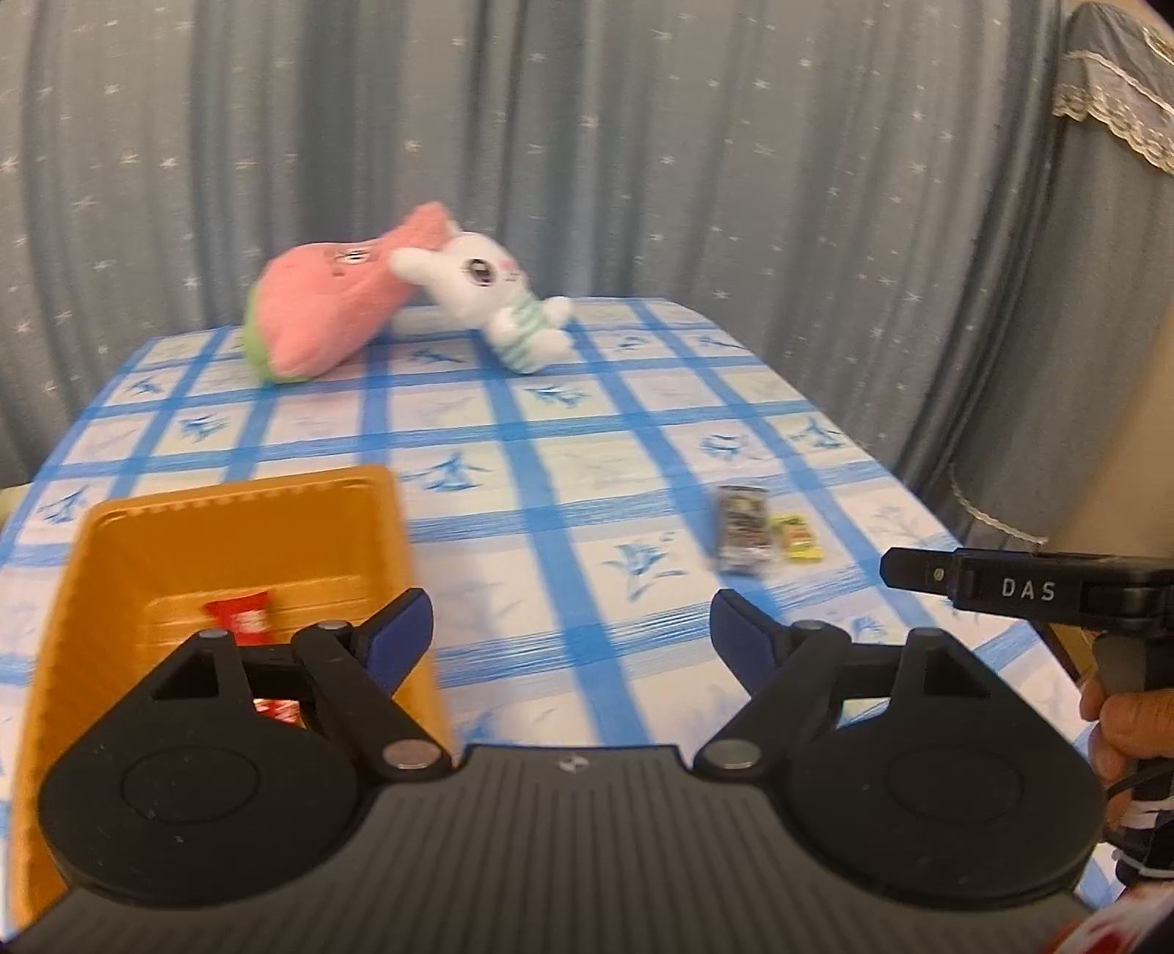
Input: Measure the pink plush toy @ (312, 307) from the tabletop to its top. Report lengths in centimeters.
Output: 15.0 centimetres
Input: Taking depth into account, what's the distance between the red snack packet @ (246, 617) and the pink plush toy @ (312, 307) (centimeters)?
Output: 30.8 centimetres
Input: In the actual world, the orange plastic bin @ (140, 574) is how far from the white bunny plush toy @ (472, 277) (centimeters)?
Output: 37.3 centimetres
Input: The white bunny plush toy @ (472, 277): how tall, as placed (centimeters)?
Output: 12.8 centimetres
